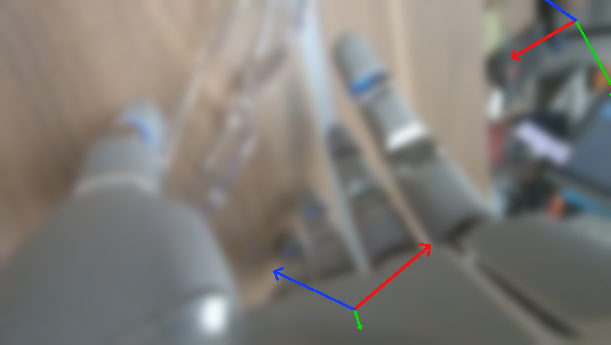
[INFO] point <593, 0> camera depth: 165.7 centimeters
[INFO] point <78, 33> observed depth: 12.2 centimeters
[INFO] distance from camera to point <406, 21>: 29.7 centimeters
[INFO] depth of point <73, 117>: 12.3 centimeters
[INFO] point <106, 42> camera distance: 13.0 centimeters
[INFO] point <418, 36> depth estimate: 31.2 centimeters
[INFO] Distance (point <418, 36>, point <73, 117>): 27.0 centimeters
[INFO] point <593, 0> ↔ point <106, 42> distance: 203.7 centimeters
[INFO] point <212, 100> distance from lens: 16.8 centimeters
